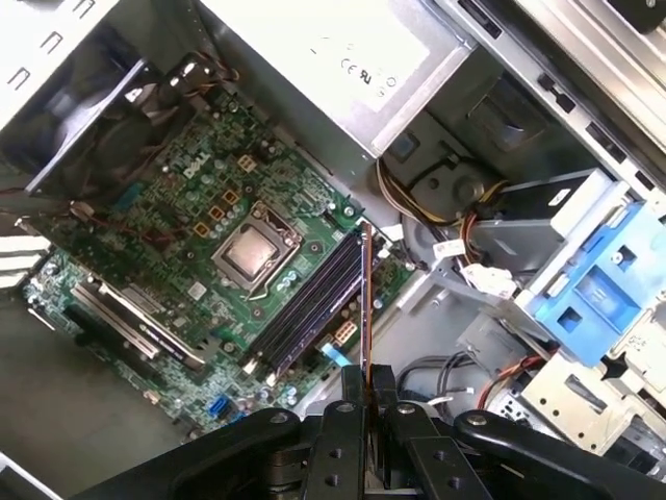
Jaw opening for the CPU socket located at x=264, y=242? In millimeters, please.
I'd estimate 67 millimeters.
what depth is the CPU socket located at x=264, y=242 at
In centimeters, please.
Approximately 35.0 centimeters.
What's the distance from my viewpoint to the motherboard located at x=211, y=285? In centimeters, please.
The camera is 35.4 centimeters from the motherboard located at x=211, y=285.
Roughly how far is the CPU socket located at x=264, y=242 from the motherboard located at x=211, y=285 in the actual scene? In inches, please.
Roughly 2.4 inches in a straight line.
